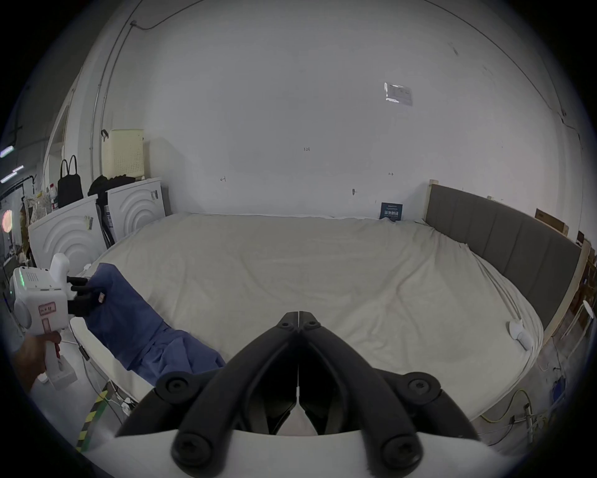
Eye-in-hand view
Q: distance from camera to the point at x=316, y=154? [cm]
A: 113.4 centimeters
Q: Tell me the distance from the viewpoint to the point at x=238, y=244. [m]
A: 0.744 meters
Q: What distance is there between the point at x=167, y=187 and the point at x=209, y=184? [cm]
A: 52.1 centimeters
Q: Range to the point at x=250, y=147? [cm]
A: 115.1 centimeters
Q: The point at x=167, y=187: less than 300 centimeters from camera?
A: yes
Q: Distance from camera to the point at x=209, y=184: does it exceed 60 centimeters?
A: yes
